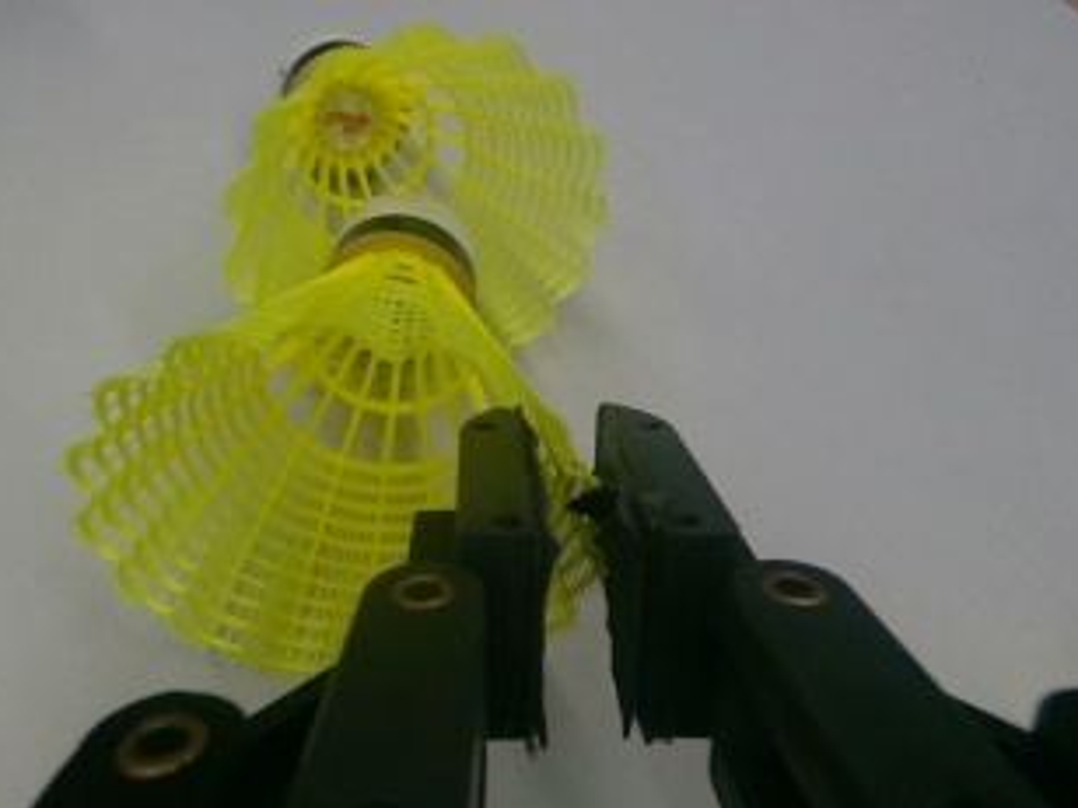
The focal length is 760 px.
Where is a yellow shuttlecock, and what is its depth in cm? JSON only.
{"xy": [267, 459], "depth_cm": 11.1}
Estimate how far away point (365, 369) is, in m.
0.131
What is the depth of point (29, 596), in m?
0.113
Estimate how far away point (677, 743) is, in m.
0.117
